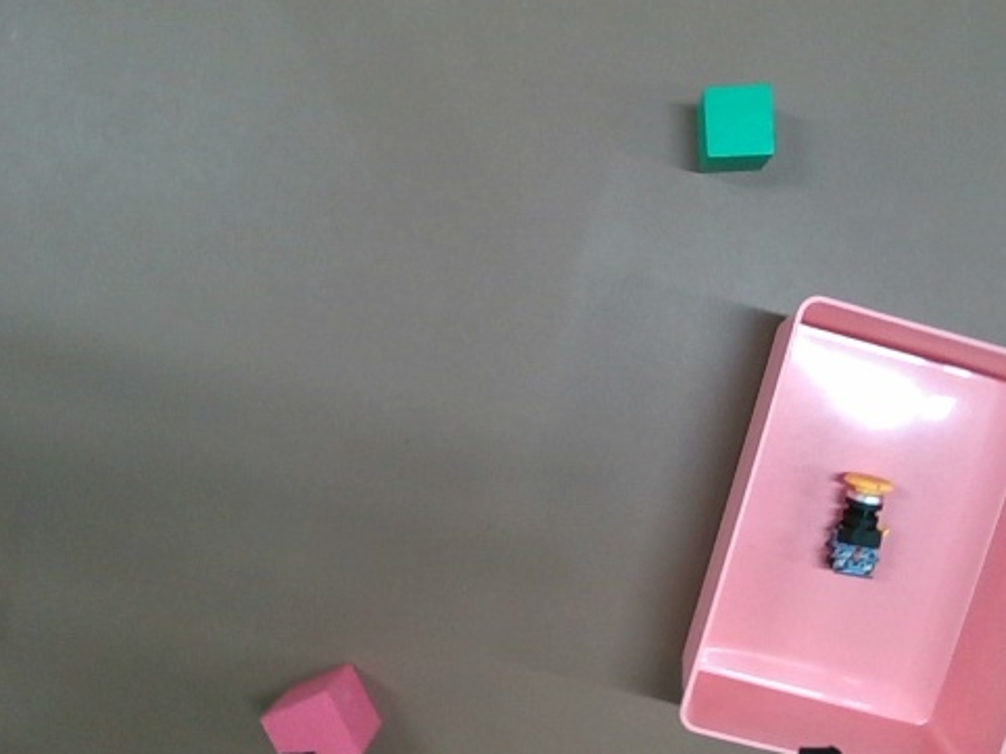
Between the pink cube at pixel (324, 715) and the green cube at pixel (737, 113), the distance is 54.9cm.
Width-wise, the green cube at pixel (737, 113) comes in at 5.2cm.
